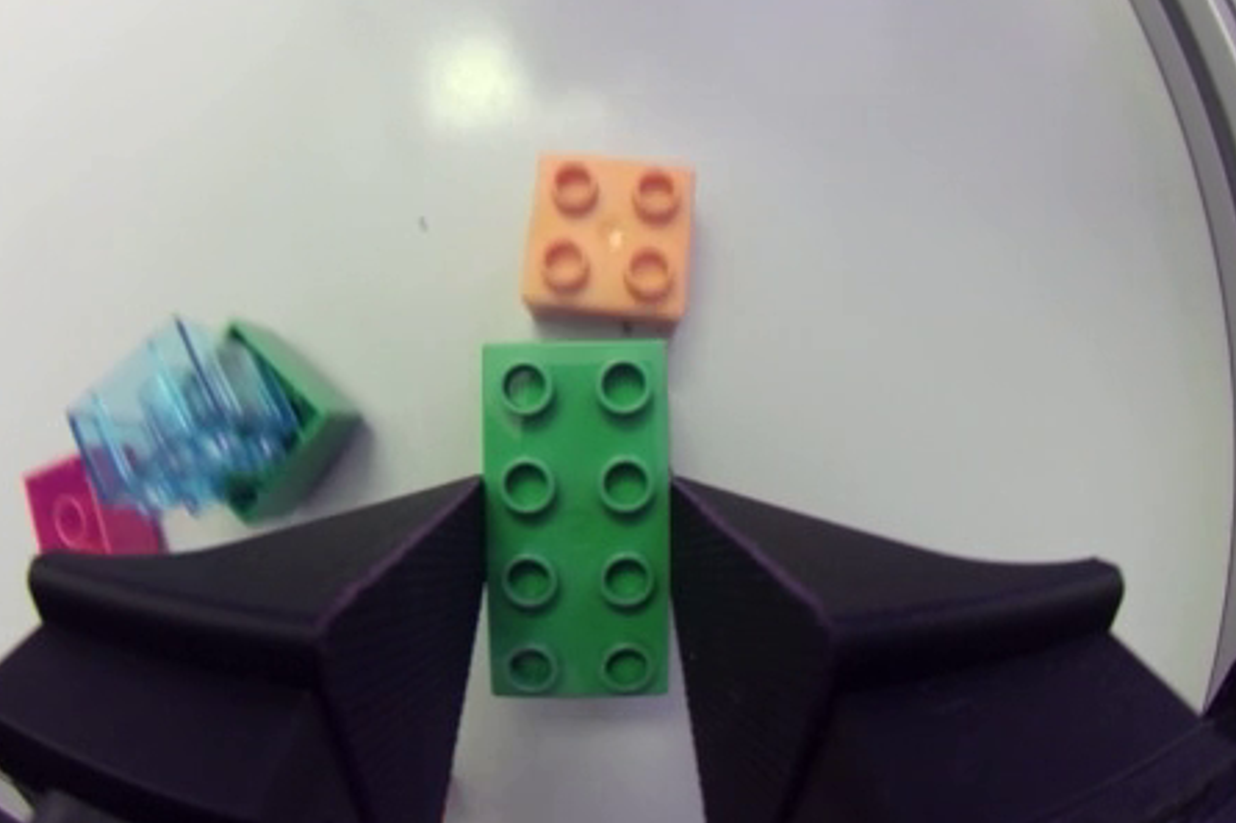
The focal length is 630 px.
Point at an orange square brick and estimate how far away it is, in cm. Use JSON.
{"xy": [611, 228], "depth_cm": 11.9}
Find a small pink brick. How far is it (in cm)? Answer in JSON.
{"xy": [92, 527], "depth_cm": 11.6}
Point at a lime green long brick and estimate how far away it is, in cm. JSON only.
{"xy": [575, 394], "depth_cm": 11.1}
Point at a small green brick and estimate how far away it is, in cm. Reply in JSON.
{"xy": [264, 494], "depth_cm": 11.1}
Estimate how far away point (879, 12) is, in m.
0.145
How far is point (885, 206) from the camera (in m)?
0.136
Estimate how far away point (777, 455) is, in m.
0.128
